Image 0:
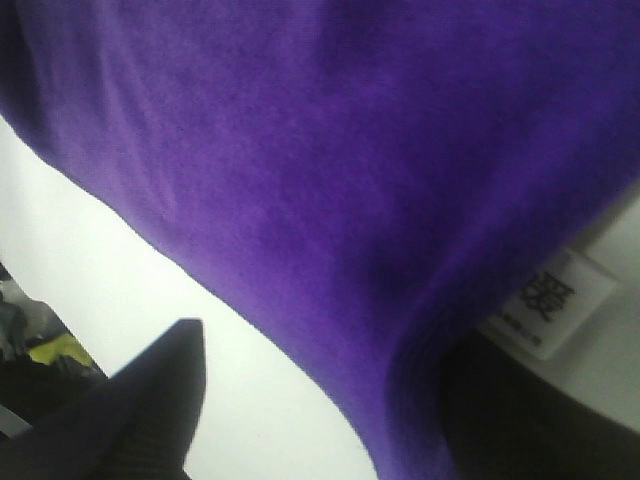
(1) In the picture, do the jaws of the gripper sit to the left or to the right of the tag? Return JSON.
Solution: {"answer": "left"}
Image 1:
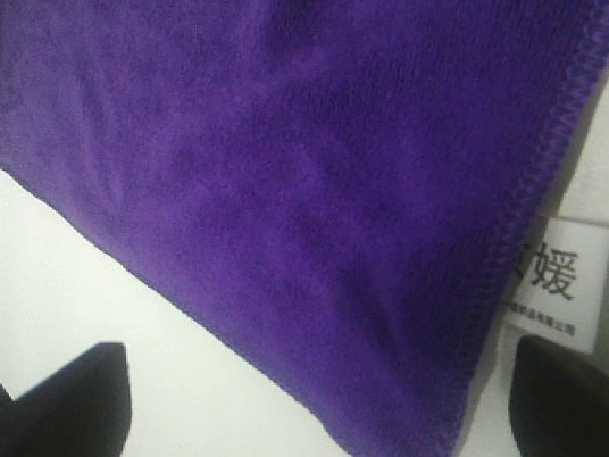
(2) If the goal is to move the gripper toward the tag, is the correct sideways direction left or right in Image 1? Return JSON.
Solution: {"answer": "right"}
